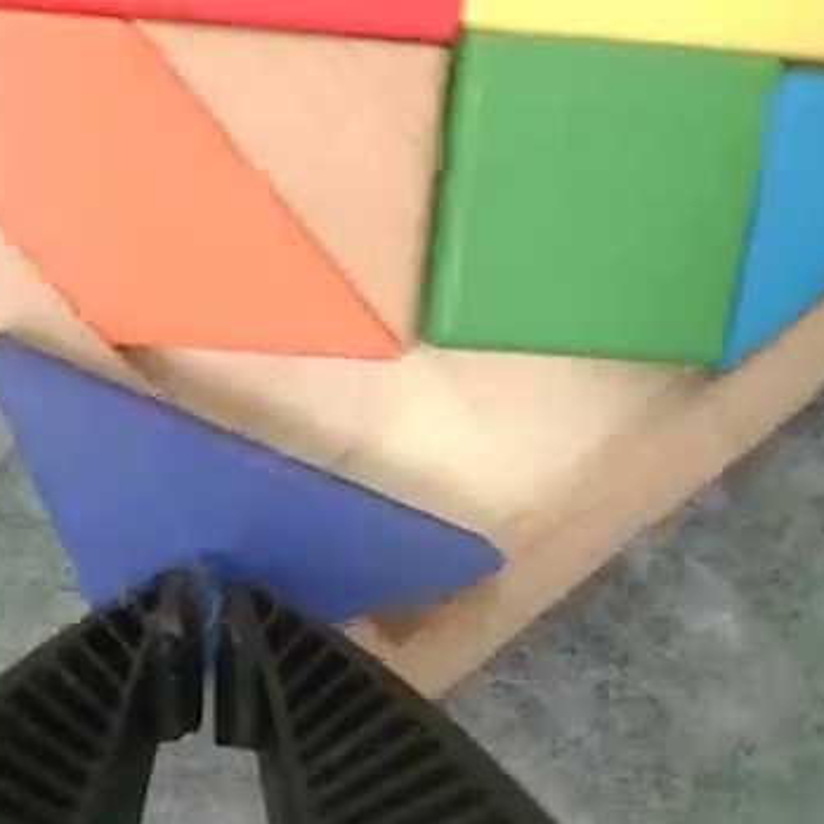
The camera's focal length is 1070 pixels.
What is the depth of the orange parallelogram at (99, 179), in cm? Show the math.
Real size ≈ 2.6 cm
Edges: (24, 251), (194, 91)
Apparent size = √((194 − 24)² + (251 − 91)²) = 233 px
Depth = focal length × real size / apparent size = 1070 × 2.6 / 233 = 11.9 cm
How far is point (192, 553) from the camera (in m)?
0.124
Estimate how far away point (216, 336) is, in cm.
12.3
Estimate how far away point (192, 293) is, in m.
0.122
